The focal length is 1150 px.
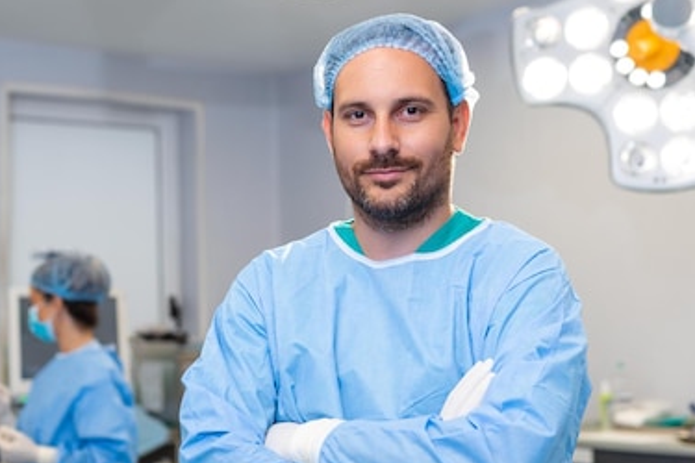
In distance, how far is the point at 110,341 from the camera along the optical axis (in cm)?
450

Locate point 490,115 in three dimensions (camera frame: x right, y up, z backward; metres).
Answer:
(0.58, 0.47, -4.70)

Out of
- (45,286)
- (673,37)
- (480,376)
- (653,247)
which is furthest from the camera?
(653,247)

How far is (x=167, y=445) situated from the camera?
4756 millimetres

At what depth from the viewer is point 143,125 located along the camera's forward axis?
5.54 m

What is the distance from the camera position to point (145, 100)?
5414 millimetres

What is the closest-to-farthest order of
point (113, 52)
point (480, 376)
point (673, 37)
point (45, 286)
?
point (480, 376), point (673, 37), point (45, 286), point (113, 52)

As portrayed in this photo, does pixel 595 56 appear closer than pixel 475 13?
Yes

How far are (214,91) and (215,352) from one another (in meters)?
4.33

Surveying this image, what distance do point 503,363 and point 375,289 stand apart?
0.22 metres

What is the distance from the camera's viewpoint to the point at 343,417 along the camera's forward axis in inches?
55.0

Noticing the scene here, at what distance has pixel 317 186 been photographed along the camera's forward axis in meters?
5.52

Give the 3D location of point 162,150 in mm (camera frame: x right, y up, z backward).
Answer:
(-899, 391, -5585)

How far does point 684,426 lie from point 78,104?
3085 mm

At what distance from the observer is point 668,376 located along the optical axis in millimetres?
3995

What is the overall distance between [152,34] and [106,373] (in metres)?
2.25

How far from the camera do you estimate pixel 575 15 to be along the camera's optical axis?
2846 millimetres

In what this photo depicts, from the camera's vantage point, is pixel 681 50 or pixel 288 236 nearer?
pixel 681 50

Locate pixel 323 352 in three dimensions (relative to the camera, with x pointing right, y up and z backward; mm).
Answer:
(-30, -150, -1416)

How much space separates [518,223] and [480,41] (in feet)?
2.53

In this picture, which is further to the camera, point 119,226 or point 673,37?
point 119,226

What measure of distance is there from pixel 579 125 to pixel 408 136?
3026 millimetres

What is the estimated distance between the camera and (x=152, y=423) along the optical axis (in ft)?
15.7
